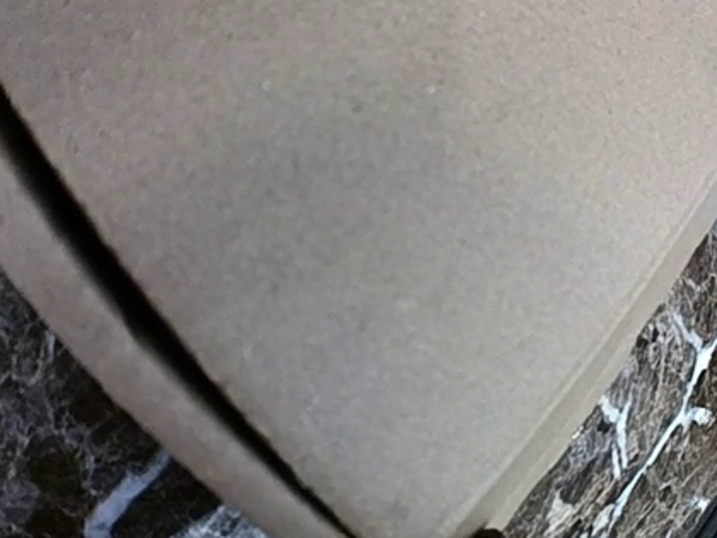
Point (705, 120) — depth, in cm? It's 9.3 cm away.
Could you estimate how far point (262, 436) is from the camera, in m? It's roughly 0.060 m from the lens.
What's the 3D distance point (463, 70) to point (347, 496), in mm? I'd say 51 mm.
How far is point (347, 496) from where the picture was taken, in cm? Roughly 6.6 cm from the viewpoint.
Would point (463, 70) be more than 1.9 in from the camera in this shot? Yes
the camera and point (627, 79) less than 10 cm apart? Yes
